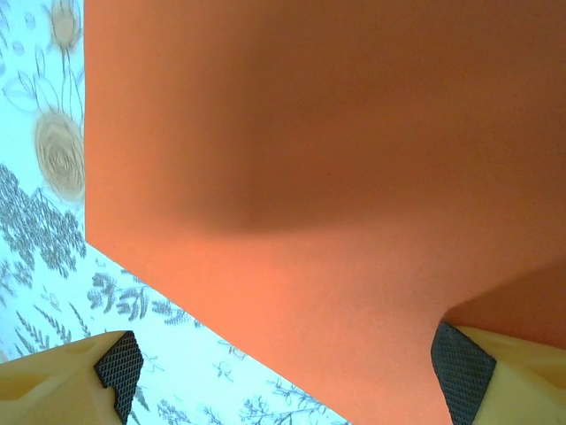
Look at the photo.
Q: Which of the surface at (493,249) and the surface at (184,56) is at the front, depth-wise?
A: The surface at (493,249) is nearer.
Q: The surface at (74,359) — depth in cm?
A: Roughly 7.3 centimetres from the viewpoint.
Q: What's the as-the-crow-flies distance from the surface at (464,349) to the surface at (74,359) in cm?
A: Just about 8.7 centimetres.
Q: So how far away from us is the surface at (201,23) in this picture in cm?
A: It's roughly 9.8 centimetres from the lens.
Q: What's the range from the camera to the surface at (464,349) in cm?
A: Depth: 8.0 centimetres.
